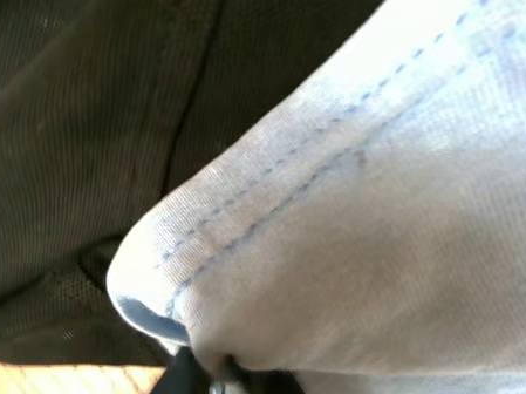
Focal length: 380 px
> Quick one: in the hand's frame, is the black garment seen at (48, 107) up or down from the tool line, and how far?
0.055 meters up.
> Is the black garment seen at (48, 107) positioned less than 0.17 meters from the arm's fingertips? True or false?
True.
